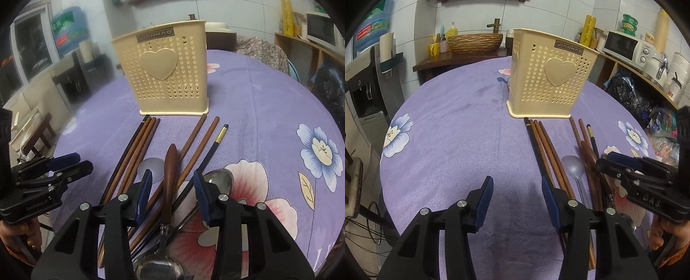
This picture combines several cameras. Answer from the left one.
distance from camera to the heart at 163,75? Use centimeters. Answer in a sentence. The depth of the heart at 163,75 is 18.0cm.
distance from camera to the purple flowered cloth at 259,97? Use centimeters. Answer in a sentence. The depth of the purple flowered cloth at 259,97 is 23.5cm.
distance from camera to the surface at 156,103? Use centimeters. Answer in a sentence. The depth of the surface at 156,103 is 22.8cm.
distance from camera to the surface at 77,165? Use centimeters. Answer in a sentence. The depth of the surface at 77,165 is 12.2cm.
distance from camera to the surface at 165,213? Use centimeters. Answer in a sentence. The depth of the surface at 165,213 is 11.5cm.
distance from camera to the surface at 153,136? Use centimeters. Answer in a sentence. The depth of the surface at 153,136 is 20.6cm.
